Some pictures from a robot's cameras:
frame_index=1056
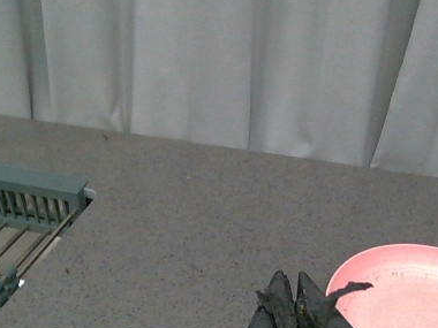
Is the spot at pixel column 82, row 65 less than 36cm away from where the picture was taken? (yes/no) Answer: no
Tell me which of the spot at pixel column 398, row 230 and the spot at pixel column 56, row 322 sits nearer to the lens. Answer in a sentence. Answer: That would be the spot at pixel column 56, row 322.
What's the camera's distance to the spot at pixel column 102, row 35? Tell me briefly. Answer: Roughly 75.3cm.
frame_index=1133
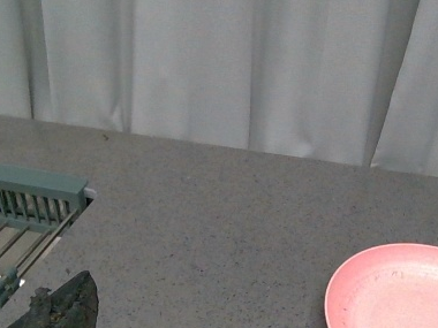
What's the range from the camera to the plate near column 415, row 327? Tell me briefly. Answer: Maybe 43.4cm.
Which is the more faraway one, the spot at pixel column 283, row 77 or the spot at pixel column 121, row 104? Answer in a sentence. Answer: The spot at pixel column 121, row 104 is more distant.
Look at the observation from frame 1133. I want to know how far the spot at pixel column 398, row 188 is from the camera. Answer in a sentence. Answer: I'd say 68.1cm.
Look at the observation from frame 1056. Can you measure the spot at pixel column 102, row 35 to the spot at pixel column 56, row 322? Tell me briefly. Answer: Just about 47.4cm.
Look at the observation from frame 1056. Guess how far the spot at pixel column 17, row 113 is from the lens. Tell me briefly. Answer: 87.8cm, roughly.
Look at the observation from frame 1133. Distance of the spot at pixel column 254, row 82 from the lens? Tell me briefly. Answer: 72.4cm from the camera.
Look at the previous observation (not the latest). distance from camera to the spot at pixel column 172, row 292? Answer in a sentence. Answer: I'd say 48.0cm.
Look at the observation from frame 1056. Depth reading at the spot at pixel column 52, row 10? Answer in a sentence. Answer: Its depth is about 73.6cm.
